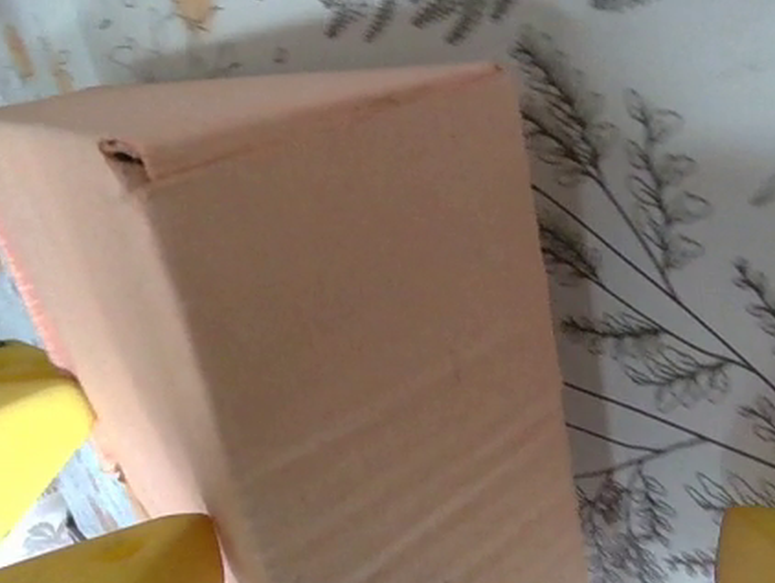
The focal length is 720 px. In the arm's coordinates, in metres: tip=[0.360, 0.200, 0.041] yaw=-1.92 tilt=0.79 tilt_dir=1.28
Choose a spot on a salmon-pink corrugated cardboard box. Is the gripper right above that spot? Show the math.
Salmon-pink corrugated cardboard box: at (364, 383)
Going straight down, the gripper lands at: (469, 545)
Gap right in the image ≈ -0.008 m
Gap up in the image ≈ 0.027 m
Image right, in the arm's axes = (cos(yaw), sin(yaw)) = (cos(-1.92), sin(-1.92)) = (-0.342, -0.940)
Image up, in the arm's axes = (-sin(yaw), cos(yaw)) = (0.940, -0.342)
Move = gap right * image right + gap up * image up = -0.008 * (-0.342, -0.940) + 0.027 * (0.940, -0.342) = (0.028, -0.002) m
Target = tip + move = (0.360, 0.200) + (0.028, -0.002) = (0.388, 0.198) m
Length of the move = sqrt(0.028^2 + (-0.002)^2) = 0.028 m
Lined up (within 0.02 m)? 0.028 >= 0.02, so no
